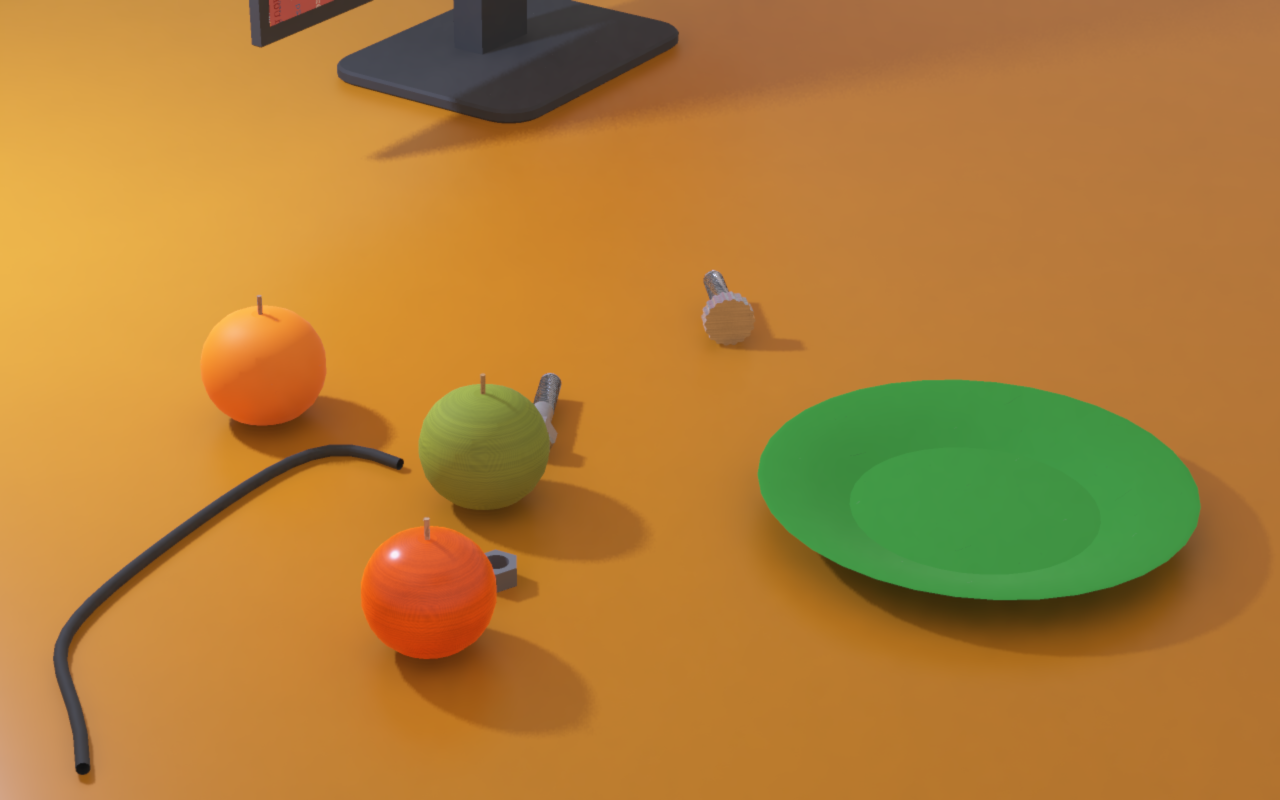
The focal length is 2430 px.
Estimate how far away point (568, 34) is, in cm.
177.9
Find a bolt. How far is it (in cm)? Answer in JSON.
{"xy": [725, 312], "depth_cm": 134.9}
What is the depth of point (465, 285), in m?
1.423
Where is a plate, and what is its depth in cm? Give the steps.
Pixel: (979, 489)
Edge pixels: (758, 471), (1200, 508)
Size in the image = sqrt((1200 - 758)^2 + (508 - 471)^2) = 444 px
Real size ≈ 21.3 cm
Depth = focal length * real size / size in the image = 2430 * 21.3 / 444 = 116.6 cm
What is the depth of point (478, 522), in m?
1.186
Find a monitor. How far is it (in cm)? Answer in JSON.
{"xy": [485, 52], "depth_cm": 174.1}
